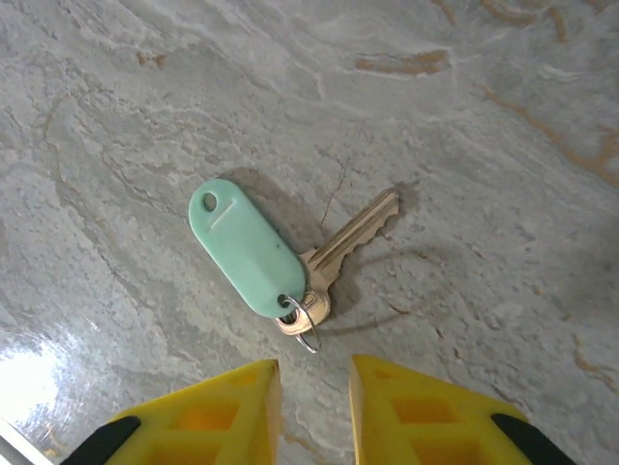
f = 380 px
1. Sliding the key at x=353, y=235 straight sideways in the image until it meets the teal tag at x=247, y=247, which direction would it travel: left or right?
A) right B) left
B
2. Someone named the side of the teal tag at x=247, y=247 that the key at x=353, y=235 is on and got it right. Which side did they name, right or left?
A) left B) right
B
